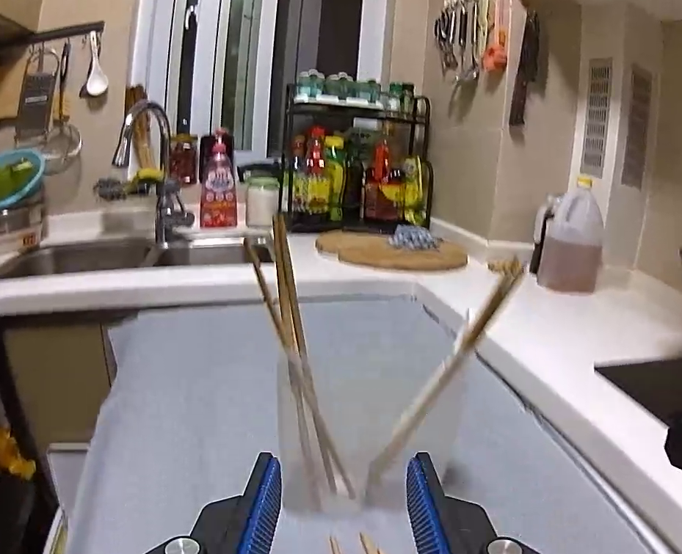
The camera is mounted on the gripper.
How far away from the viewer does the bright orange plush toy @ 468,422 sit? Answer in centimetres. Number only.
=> bright orange plush toy not visible
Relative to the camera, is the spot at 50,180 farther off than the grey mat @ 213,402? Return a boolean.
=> true
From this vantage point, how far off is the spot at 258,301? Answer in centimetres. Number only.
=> 80.2
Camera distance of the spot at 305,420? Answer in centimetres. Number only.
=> 31.9
